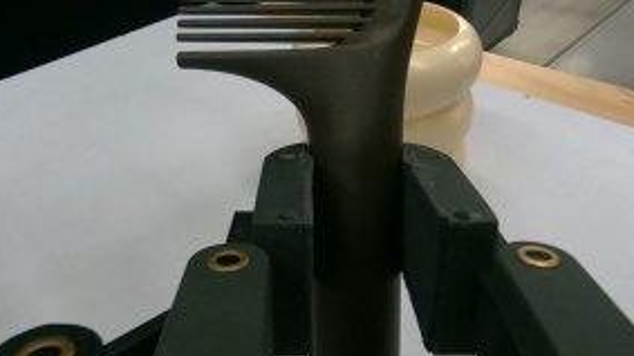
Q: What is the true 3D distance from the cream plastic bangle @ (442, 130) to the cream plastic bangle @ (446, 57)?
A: 4.0 centimetres
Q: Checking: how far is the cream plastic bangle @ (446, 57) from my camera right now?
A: 23.6 centimetres
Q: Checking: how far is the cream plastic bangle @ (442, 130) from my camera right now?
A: 25.9 centimetres
